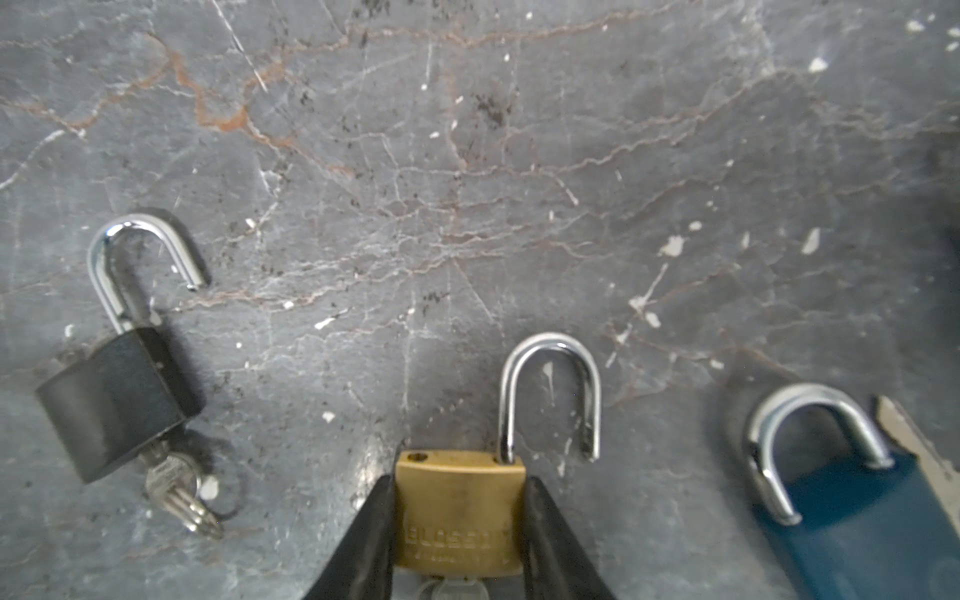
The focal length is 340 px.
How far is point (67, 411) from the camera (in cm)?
9.1
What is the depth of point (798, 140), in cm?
9.3
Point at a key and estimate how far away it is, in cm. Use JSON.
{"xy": [175, 473], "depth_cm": 9.8}
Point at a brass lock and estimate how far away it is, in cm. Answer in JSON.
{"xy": [458, 488], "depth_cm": 8.7}
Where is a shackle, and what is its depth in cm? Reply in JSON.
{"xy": [551, 340], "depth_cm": 9.6}
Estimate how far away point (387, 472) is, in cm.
9.9
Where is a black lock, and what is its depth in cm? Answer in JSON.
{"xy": [118, 398], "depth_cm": 9.1}
